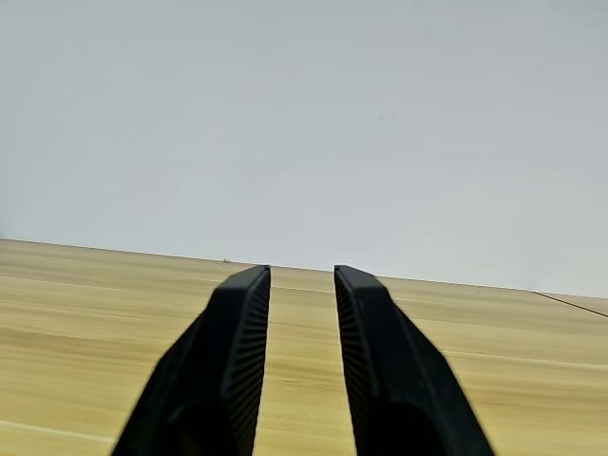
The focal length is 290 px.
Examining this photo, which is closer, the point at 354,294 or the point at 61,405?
the point at 354,294

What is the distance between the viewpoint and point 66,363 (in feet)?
0.871

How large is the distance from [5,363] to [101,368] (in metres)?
0.085

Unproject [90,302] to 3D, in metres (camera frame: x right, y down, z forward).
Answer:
(-0.305, 0.082, 0.414)

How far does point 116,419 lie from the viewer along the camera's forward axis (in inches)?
8.12

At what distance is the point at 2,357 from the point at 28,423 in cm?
11.7

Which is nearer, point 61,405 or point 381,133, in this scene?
point 61,405

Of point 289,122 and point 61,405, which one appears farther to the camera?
point 289,122

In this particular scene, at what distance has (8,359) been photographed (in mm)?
260

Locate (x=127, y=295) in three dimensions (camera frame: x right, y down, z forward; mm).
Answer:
(-275, 79, 453)

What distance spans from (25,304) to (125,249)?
1.258ft

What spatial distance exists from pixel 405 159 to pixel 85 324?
0.652 m

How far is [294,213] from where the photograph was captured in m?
0.694

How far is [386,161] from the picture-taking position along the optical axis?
25.98 inches

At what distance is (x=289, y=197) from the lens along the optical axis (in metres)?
0.687

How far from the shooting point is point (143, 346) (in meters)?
0.307

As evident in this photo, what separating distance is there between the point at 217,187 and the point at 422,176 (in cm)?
48.1

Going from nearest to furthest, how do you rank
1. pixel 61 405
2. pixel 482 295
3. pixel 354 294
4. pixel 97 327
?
pixel 354 294, pixel 61 405, pixel 97 327, pixel 482 295

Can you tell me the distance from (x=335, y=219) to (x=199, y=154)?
1.168 feet

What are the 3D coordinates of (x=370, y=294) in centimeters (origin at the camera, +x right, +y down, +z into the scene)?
(1.7, 1.2, 7.2)

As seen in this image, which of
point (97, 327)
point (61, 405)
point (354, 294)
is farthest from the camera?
point (97, 327)

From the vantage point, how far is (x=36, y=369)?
25.2 centimetres

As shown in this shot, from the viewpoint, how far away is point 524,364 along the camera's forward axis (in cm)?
33.5
